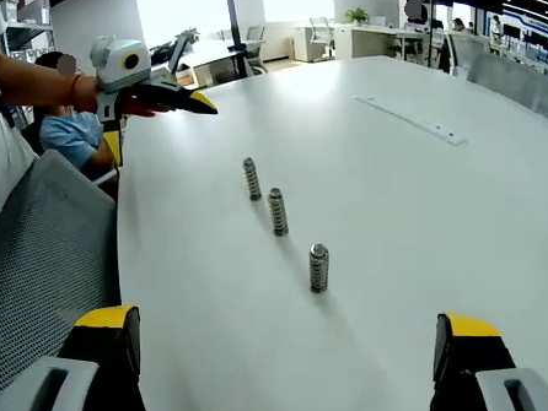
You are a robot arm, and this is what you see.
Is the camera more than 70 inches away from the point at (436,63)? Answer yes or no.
yes
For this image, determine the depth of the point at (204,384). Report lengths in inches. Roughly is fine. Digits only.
7
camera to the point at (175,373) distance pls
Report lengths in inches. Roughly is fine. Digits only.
7
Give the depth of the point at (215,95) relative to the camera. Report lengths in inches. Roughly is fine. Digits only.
29
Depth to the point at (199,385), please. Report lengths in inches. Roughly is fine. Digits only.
7
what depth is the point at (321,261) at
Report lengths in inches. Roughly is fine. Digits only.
8
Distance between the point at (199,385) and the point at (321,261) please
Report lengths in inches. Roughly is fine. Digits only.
6
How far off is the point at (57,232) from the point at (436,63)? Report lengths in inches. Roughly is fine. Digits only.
199
